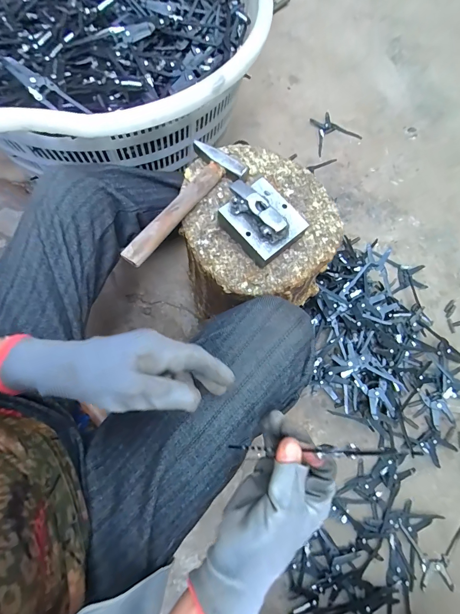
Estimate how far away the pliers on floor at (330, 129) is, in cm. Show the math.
Edges: (318, 156), (362, 137)
Physical size ≈ 13.6 cm
Size in the image = sqrt((362 - 318)^2 + (156 - 137)^2) = 48 px
Focal length ≈ 330 px
Distance = focal length * physical size / size in the image = 330 * 13.6 / 48 = 93.5 cm
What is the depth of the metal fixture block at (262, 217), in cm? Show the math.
Edges: (230, 185), (289, 246)
Physical size ≈ 11.3 cm
Size in the image = sqrt((289 - 230)^2 + (246 - 185)^2) = 85 px
Distance = focal length * physical size / size in the image = 330 * 11.3 / 85 = 43.9 cm
